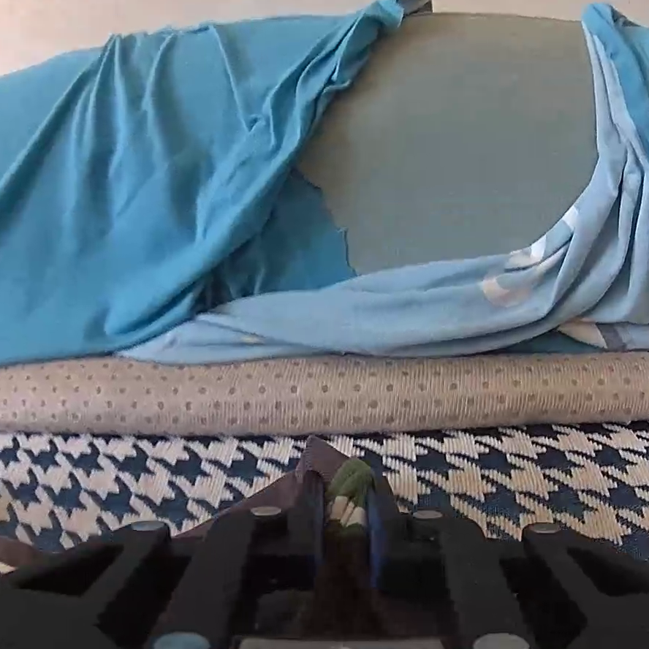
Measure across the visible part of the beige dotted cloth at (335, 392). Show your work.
Actual span ≈ 3.2 cm
Edges: (335, 357), (336, 433)
Span in pixels = √((336 - 335)² + (433 - 357)²) = 76 px
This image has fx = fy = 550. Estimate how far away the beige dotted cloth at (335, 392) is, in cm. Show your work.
Depth = focal length × actual span / span in pixels = 550 × 3.2 / 76 = 23.2 cm
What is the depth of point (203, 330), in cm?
23.6
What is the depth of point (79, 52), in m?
0.231
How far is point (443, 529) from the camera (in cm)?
9.0
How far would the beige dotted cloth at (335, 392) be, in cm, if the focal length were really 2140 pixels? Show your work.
Depth = focal length × actual span / span in pixels = 2140 × 3.2 / 76 = 90.1 cm
